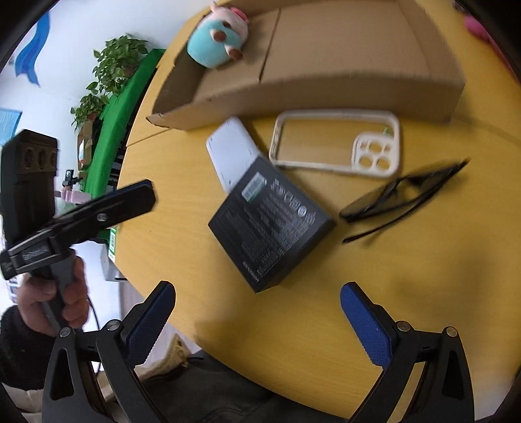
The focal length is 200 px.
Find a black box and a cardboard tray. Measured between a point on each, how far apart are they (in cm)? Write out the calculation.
Black box: pixel (270, 221), depth: about 18.2 cm
Cardboard tray: pixel (326, 88), depth: about 14.8 cm
Offset in the image plane: about 13.6 cm
Depth offset = 18.2 - 14.8 = 3.4 cm
Total distance = sqrt(offset in the image plane^2 + depth offset^2) = sqrt(13.6^2 + 3.4^2) = 14.0 cm
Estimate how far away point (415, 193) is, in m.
0.146
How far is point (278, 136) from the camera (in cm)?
23.1
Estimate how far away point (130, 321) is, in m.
0.065
